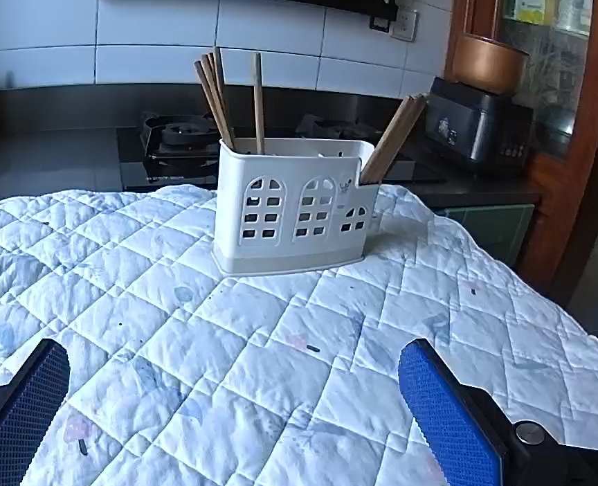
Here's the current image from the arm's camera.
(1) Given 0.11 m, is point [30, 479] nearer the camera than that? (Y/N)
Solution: N
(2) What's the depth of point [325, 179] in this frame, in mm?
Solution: 467
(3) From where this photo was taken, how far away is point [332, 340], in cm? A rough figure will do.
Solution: 41
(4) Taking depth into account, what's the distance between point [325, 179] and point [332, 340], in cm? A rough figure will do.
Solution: 17
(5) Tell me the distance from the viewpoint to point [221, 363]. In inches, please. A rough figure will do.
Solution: 14
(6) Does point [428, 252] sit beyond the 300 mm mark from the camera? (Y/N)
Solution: Y
